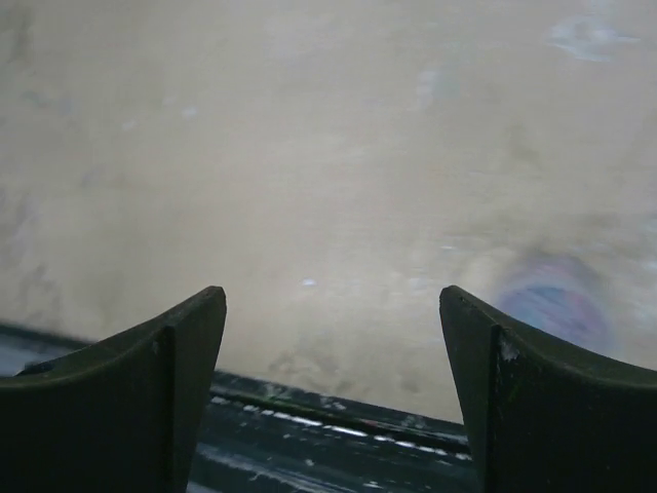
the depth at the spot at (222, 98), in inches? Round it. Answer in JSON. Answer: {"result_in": 12}
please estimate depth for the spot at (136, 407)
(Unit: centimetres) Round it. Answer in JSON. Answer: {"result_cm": 8}
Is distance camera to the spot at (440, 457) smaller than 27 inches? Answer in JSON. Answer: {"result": true}
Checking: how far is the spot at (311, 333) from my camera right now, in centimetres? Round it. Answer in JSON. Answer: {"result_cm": 32}
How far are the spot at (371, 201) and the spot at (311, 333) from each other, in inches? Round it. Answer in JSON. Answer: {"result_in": 5}
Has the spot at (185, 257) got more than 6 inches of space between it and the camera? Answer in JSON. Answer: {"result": true}
